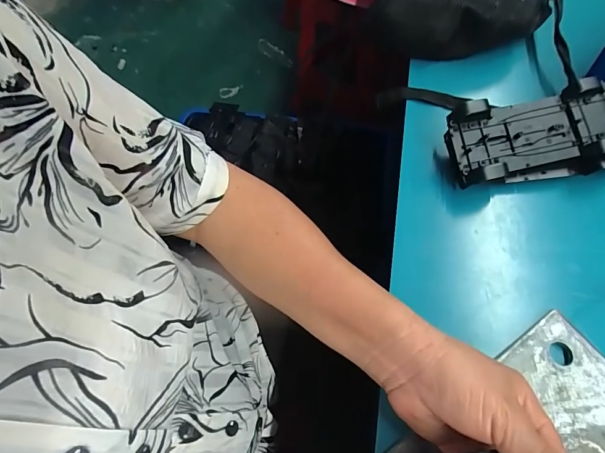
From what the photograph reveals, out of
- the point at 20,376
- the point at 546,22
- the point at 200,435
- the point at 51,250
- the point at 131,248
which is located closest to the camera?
the point at 20,376

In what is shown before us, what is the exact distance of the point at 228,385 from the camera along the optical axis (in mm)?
349

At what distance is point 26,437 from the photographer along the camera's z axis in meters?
0.171

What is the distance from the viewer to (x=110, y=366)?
199 millimetres

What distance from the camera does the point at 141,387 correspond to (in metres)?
0.220

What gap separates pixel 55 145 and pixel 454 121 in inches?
12.98

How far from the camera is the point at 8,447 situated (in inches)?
6.58

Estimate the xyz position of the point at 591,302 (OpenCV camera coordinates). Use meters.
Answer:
(0.266, 0.070, 0.314)

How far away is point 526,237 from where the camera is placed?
345 mm

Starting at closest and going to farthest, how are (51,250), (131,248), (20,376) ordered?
1. (20,376)
2. (51,250)
3. (131,248)

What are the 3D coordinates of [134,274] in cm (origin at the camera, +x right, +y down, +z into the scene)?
(-10.6, 3.1, 24.0)

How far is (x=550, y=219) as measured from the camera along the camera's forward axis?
354 mm

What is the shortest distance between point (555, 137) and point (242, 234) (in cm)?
33.6

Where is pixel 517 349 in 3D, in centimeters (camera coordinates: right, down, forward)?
(17.7, 10.1, 28.6)

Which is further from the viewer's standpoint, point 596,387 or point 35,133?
point 596,387

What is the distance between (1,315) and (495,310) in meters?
0.332

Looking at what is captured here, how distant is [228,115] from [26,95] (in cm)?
79.2

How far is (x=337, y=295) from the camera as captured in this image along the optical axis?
0.849 feet

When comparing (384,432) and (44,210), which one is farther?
(384,432)

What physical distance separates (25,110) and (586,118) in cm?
46.9

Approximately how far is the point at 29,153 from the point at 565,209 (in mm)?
441

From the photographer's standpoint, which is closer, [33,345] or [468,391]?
[33,345]

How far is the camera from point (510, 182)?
14.63 inches
